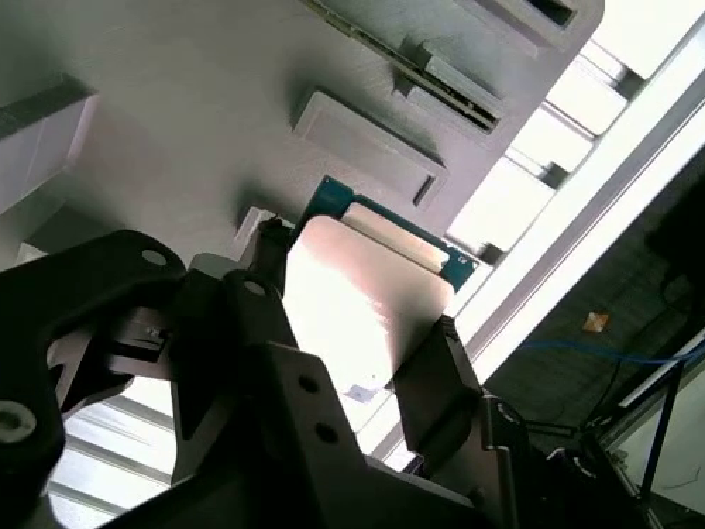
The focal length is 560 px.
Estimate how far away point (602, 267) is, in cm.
112.4
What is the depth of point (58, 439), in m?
0.07
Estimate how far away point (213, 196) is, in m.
0.22
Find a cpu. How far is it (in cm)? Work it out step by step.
Pixel: (354, 289)
Edge pixels: (287, 257), (416, 344)
Span in pixels = √((416 - 287)² + (344 - 257)²) = 156 px
Real span ≈ 4.2 cm
Depth = focal length × real span / span in pixels = 560 × 4.2 / 156 = 15.1 cm
